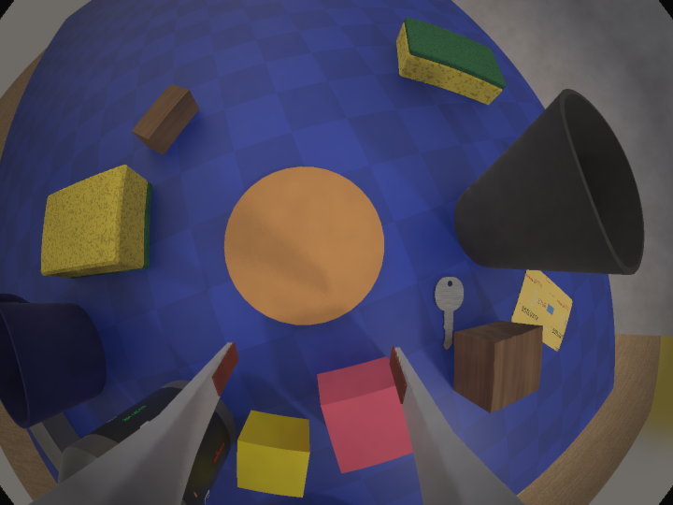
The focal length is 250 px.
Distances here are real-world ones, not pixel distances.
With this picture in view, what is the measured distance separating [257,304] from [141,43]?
0.338 metres

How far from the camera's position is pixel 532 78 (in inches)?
12.06

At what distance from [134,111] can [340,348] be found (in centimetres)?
26.2

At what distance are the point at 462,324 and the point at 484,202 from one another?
0.280 feet

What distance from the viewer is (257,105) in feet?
0.540

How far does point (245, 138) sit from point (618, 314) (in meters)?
0.660

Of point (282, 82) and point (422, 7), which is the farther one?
point (422, 7)

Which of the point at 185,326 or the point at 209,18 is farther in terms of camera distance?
the point at 209,18

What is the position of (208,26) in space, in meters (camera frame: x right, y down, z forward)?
(-0.139, -0.247, 0.175)

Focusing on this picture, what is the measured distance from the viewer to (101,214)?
0.106 metres

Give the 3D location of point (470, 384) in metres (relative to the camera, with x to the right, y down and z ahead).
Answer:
(0.085, 0.084, 0.131)

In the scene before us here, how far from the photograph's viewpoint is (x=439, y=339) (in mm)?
155

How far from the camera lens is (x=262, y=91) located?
0.548 ft

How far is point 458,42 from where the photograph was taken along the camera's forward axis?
0.161m

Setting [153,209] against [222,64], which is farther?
[222,64]

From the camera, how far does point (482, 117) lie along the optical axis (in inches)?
7.43

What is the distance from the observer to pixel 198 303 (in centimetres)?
14.2
